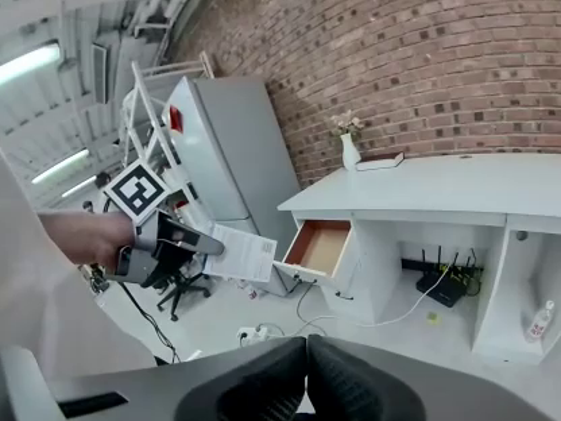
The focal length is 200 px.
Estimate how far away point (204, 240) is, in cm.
29.9
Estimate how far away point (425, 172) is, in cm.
77.8
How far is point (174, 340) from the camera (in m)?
1.439
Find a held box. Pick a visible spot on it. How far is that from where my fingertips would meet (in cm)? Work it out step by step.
Where the fingertips would meet: pixel (293, 332), depth ≈ 10.7 cm
Held box: pixel (232, 254), depth ≈ 34.2 cm
Forward = object depth - fingertip depth = 34.2 - 10.7 = 23.5 cm
Right of the fingertips ≈ -12.0 cm
Down from the fingertips ≈ -2.2 cm
Total distance = sqrt(forward^2 + right^2 + down^2) = sqrt(23.5^2 + (-12.0)^2 + (-2.2)^2) = 26.5 cm
